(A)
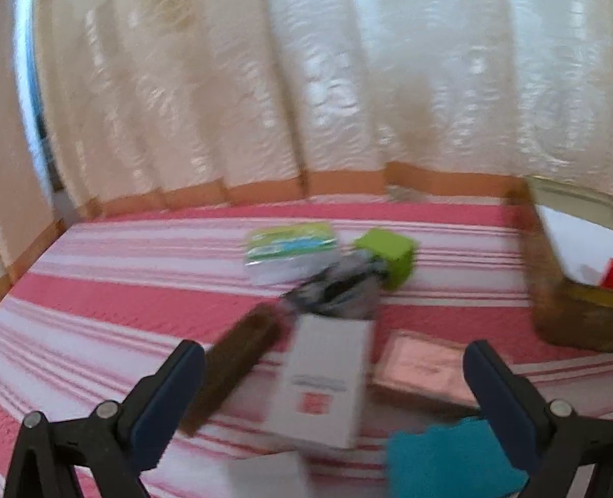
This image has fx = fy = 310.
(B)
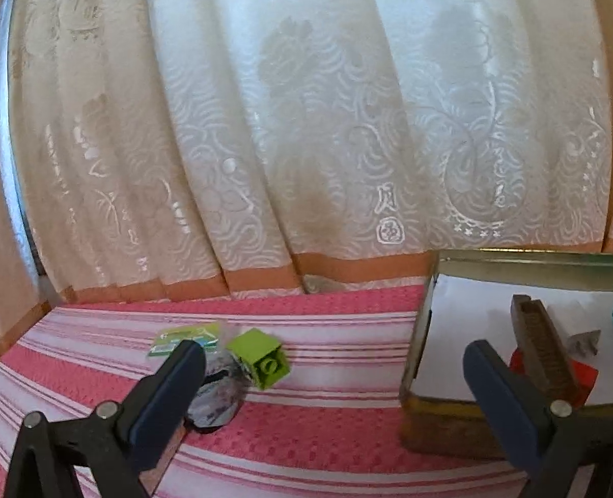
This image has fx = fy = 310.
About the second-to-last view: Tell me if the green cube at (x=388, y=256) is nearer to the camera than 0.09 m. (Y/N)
N

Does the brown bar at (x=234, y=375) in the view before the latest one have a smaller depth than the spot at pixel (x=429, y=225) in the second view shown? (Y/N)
Y

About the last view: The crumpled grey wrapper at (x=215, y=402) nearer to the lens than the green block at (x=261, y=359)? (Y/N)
Y

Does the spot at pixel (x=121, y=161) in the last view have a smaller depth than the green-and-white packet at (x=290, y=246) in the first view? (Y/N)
N

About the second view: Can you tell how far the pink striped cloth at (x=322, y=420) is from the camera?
0.193 m

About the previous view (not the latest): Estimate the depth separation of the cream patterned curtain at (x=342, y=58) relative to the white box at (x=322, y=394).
0.110 m

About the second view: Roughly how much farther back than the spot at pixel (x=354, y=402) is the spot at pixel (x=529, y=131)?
0.037 m

